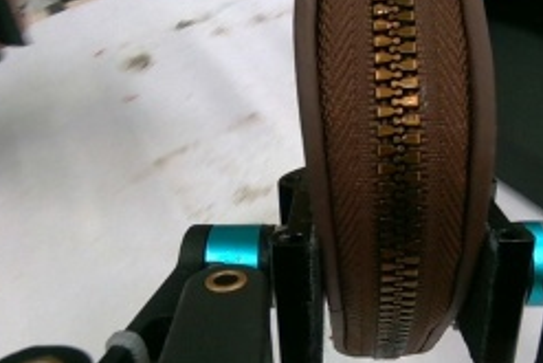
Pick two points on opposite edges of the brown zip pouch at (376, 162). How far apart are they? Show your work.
Real size ≈ 3.1 cm
Edge pixels: (306, 162), (493, 162)
Size in pixels = 493 - 306 = 187 px
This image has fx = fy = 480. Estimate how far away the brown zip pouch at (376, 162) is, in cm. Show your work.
Depth = focal length × real size / size in pixels = 480 × 3.1 / 187 = 8.0 cm
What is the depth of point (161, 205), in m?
0.280
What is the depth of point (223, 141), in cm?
31.3
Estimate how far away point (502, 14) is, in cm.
36.7
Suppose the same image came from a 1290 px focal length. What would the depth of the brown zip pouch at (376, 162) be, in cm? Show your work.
Depth = focal length × real size / size in pixels = 1290 × 3.1 / 187 = 21.4 cm
